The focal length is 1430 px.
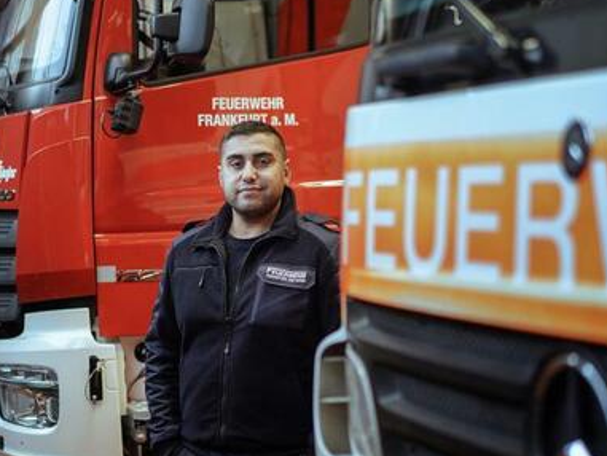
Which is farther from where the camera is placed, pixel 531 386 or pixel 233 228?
pixel 233 228

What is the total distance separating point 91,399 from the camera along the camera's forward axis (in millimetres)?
4379

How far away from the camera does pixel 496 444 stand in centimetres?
222

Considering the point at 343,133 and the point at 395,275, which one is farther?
the point at 343,133

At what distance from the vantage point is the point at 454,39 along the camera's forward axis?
2.33 metres

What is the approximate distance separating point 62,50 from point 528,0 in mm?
2258

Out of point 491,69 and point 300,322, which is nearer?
point 491,69

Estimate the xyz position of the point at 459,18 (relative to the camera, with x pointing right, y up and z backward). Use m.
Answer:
(0.27, 0.36, -2.46)

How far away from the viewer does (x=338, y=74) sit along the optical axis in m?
4.54

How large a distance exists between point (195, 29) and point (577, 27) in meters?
2.18

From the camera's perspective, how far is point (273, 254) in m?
3.66

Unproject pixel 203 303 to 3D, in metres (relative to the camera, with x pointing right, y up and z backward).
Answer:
(-0.26, -0.19, -3.66)

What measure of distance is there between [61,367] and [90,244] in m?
0.39

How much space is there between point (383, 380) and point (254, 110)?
206 centimetres

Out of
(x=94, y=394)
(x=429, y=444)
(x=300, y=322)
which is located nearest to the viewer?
(x=429, y=444)

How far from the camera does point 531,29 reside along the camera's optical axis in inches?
85.3

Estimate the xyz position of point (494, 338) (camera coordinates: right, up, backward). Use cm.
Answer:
(30, -17, -221)

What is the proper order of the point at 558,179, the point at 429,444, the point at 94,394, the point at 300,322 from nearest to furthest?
the point at 558,179
the point at 429,444
the point at 300,322
the point at 94,394

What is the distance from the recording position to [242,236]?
3726 millimetres

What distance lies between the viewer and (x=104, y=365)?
4.40m

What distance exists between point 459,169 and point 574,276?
32 centimetres

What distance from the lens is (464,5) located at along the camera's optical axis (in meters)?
2.31

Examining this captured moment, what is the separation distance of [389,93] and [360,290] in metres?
0.37
